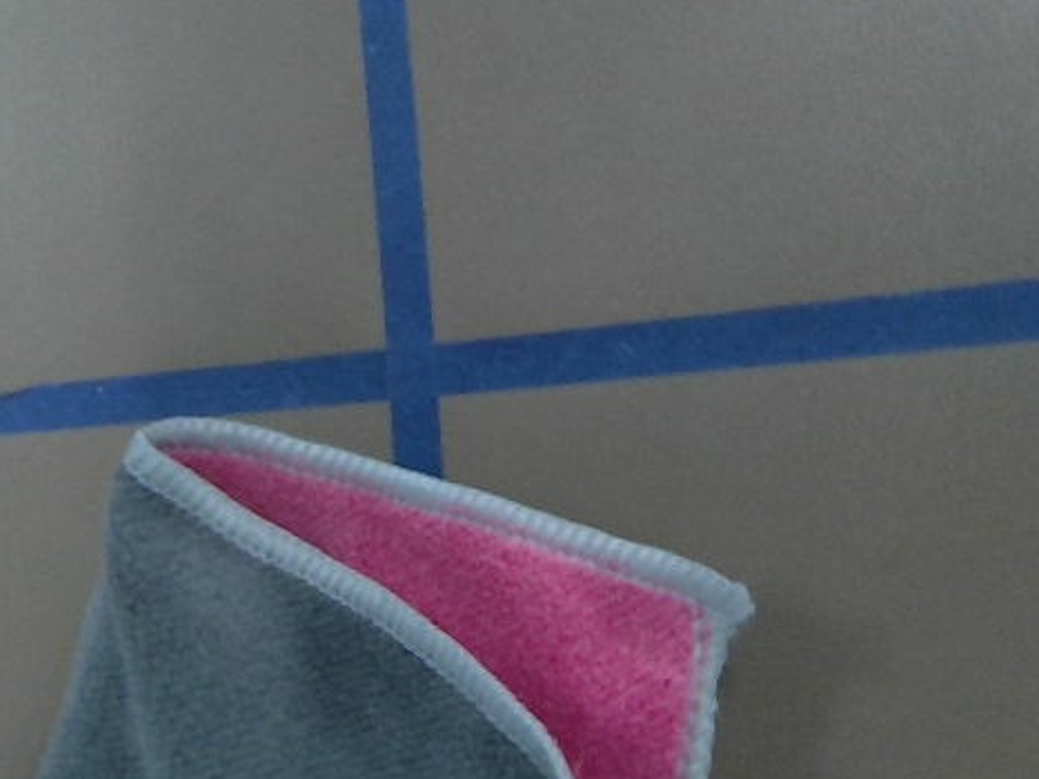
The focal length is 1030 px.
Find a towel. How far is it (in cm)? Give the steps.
Location: (339, 644)
Endpoints: (86, 620), (706, 772)
Apparent size = sqrt((706 - 86)^2 + (772 - 620)^2) = 638 px
Actual size ≈ 12.2 cm
Distance from the camera = focal length * actual size / apparent size = 1030 * 12.2 / 638 = 19.7 cm
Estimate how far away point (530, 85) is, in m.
0.202
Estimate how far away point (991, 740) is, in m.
0.166
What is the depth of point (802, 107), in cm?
18.6
